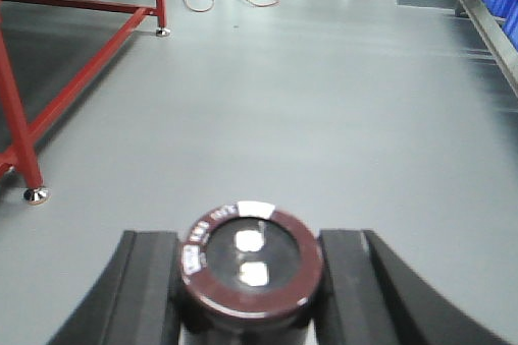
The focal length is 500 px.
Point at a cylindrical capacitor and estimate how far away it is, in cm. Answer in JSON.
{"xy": [251, 264], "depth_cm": 10.3}
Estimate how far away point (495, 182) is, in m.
1.819
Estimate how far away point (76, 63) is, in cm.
243.7
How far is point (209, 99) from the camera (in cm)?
220.7
